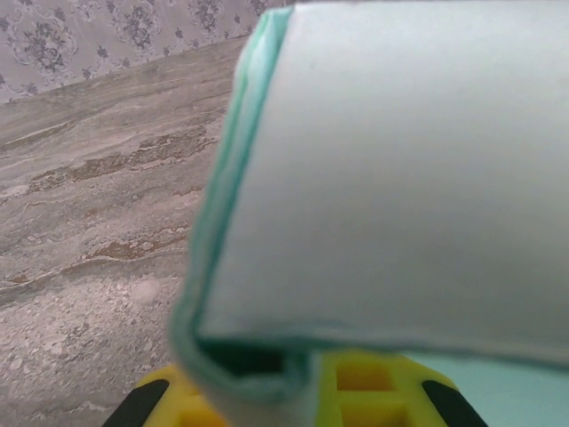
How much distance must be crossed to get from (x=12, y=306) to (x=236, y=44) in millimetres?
441

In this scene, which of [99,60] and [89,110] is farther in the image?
[99,60]

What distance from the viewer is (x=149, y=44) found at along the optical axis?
18.52 inches

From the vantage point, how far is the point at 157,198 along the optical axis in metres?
0.197

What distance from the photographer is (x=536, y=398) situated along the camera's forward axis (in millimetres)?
104

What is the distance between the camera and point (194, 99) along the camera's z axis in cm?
32.2

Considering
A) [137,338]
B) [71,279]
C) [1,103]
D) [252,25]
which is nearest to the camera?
[137,338]

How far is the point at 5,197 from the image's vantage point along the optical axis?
0.207m

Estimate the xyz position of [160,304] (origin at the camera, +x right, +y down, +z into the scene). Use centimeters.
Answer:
(-5.1, 3.6, 13.9)

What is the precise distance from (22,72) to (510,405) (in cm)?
49.7

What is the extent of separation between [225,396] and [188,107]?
28.8cm

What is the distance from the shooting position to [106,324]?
0.133 metres

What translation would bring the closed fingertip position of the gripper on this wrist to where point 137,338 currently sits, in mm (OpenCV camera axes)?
(-57, 11, 34)

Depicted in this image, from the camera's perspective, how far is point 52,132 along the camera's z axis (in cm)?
28.0

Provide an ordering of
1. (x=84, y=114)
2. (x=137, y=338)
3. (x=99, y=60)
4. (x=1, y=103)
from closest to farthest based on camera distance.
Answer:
1. (x=137, y=338)
2. (x=84, y=114)
3. (x=1, y=103)
4. (x=99, y=60)

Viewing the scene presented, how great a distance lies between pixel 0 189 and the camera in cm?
21.5

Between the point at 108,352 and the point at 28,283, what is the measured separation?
0.198 ft

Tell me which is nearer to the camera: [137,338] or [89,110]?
[137,338]

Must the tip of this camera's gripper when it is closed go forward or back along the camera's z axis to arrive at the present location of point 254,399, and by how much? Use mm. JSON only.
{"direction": "back", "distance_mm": 35}

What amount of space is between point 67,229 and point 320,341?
0.519ft

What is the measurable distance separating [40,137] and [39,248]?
0.493 ft

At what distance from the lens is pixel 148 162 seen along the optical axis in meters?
0.232

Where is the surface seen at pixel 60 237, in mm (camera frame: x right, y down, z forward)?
(-116, 12, 175)

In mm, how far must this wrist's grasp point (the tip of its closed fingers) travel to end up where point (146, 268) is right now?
91

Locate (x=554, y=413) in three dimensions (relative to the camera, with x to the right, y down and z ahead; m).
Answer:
(0.078, 0.058, 0.102)

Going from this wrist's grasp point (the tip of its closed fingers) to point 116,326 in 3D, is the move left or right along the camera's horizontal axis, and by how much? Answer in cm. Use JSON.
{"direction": "left", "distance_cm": 6.7}

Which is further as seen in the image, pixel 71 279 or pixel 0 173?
pixel 0 173
